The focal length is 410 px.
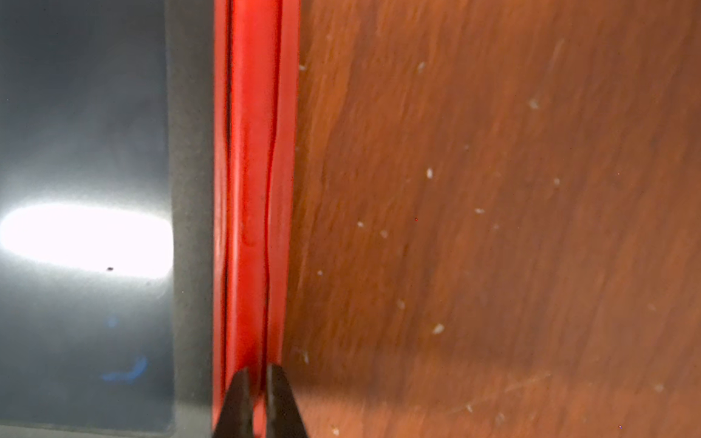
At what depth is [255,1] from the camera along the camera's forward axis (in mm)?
70

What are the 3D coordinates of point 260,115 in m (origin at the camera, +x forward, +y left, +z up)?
(0.076, 0.018, 0.019)

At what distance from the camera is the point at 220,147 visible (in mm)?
79

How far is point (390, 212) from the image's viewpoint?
0.303 ft

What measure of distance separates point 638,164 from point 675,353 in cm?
4.6

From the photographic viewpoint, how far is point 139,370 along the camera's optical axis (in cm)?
9.6

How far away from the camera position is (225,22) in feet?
0.233

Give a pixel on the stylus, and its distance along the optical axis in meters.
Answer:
(255, 86), 0.074 meters

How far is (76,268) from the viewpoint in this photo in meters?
0.084

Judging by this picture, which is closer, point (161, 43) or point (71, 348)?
point (161, 43)

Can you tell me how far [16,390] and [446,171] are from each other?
11.4 centimetres

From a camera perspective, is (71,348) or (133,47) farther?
(71,348)

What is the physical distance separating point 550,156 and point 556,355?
0.046m

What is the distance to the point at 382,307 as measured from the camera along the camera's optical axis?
10.1 centimetres

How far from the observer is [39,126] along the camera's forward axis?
0.072 m

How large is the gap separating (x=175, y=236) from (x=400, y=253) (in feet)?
0.163

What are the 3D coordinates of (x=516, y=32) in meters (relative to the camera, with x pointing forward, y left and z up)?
(0.083, -0.031, 0.034)
